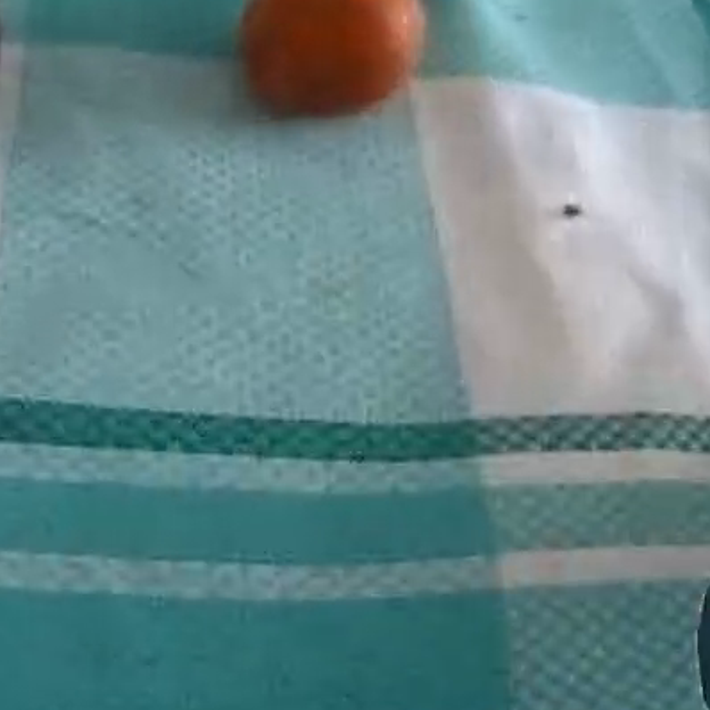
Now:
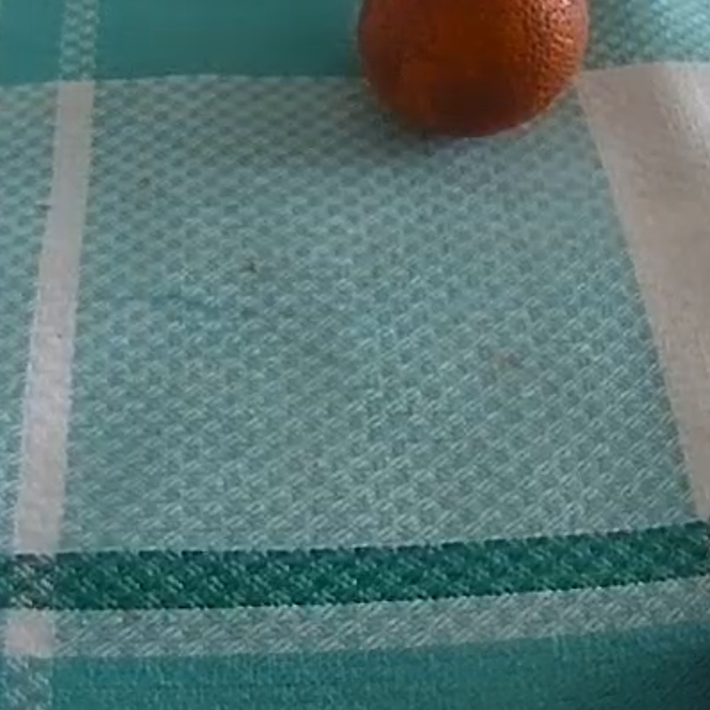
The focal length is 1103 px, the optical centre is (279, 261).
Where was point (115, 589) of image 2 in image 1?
[16, 427]
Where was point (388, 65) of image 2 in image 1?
[259, 56]
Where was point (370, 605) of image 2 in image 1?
[209, 456]
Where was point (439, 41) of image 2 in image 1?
[303, 41]
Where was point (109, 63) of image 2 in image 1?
[36, 30]
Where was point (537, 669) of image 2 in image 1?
[333, 515]
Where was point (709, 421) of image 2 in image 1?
[483, 352]
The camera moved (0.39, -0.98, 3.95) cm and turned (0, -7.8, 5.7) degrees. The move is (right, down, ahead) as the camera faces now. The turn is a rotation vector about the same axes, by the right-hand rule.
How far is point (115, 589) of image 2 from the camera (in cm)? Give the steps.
Match in image 1: (16, 427)
Lens distortion: too large to triangulate
Depth by eye ≈ 11.5 cm
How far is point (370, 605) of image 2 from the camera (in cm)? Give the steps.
Match in image 1: (209, 456)
Lens distortion: too large to triangulate
Depth by eye ≈ 11.4 cm
